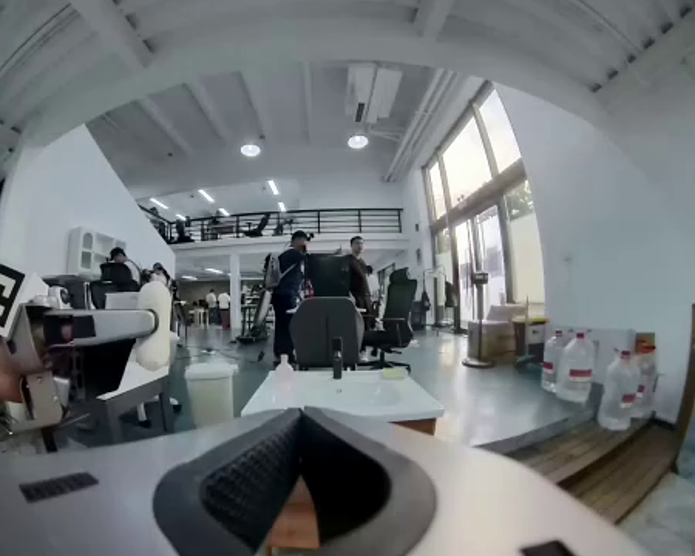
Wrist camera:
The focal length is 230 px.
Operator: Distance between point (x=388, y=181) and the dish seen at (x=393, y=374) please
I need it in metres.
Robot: approx. 7.33 meters
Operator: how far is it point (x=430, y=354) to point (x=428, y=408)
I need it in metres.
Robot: approx. 2.85 meters
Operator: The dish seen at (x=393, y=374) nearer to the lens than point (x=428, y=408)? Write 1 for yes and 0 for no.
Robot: 0
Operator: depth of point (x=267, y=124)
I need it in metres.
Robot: approx. 5.82 meters
